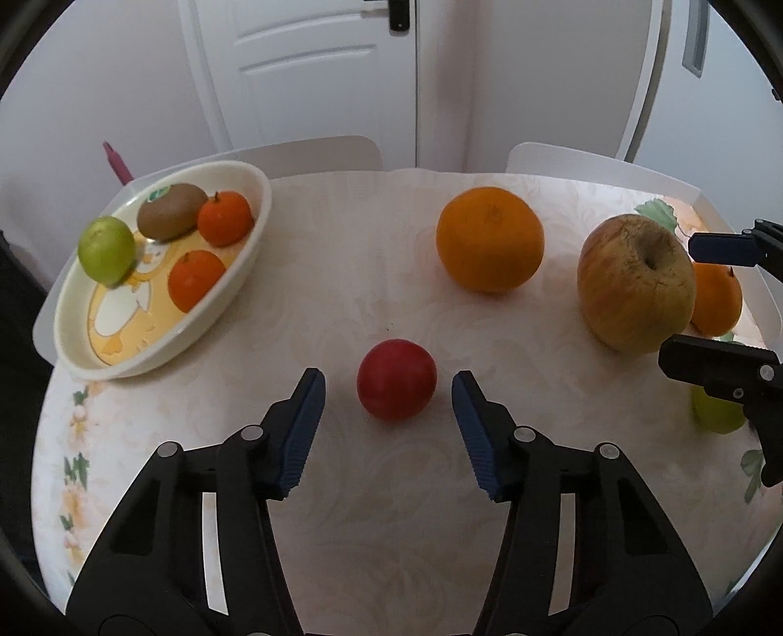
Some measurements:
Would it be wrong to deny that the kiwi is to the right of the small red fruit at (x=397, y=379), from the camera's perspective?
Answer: No
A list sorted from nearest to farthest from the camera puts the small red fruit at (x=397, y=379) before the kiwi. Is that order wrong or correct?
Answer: Correct
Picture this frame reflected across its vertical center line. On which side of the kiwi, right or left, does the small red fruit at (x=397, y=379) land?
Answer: Left
